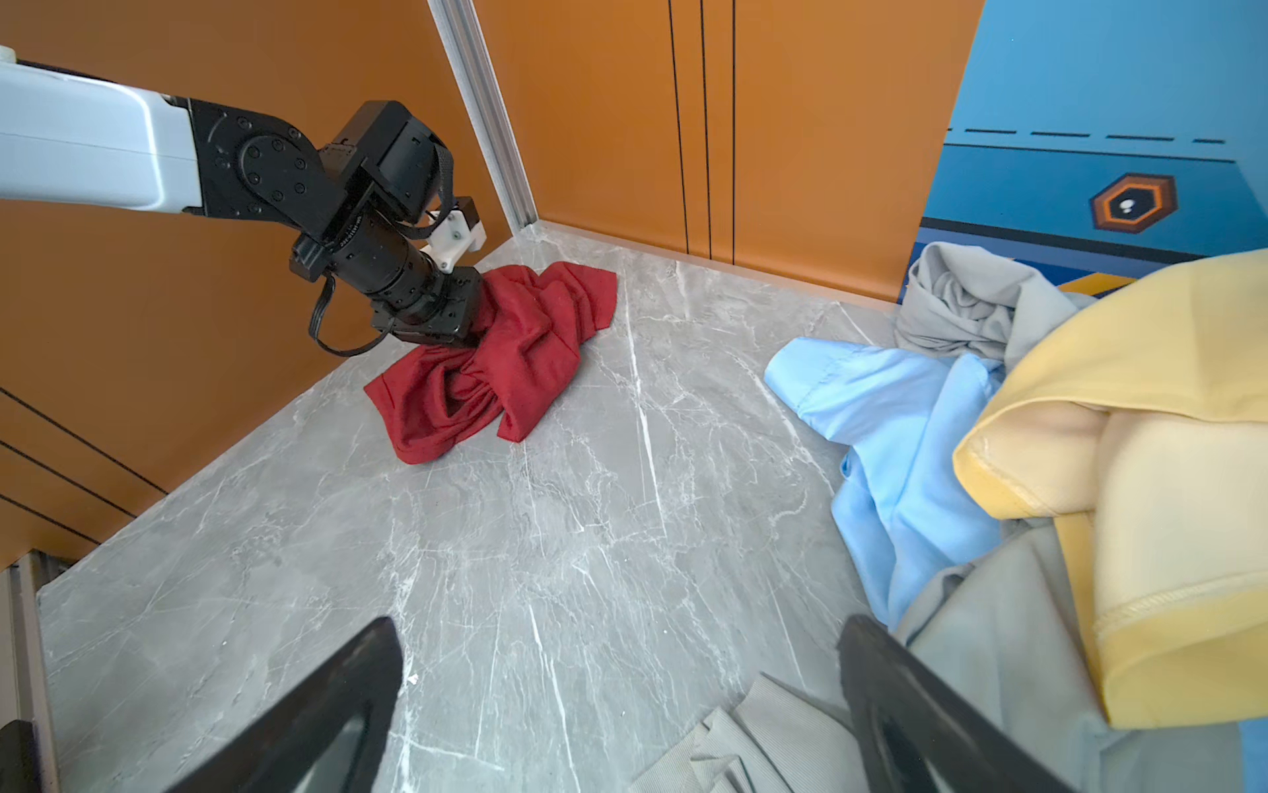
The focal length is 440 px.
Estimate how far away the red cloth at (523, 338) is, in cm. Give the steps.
Physical size ≈ 31.2 cm
Edges: (398, 455), (597, 269)
Size in pixels = √((597 − 398)² + (455 − 269)²) = 272 px
Distance = focal length × physical size ÷ size in pixels = 440 × 31.2 ÷ 272 = 50.5 cm
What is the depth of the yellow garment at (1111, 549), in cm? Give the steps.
Physical size ≈ 22.4 cm
Edges: (1111, 295), (1111, 723)
Size in pixels = 723 − 295 = 428 px
Distance = focal length × physical size ÷ size in pixels = 440 × 22.4 ÷ 428 = 23.0 cm
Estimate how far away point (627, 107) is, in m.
0.564
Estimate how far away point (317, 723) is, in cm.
7.0
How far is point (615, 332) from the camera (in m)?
0.531
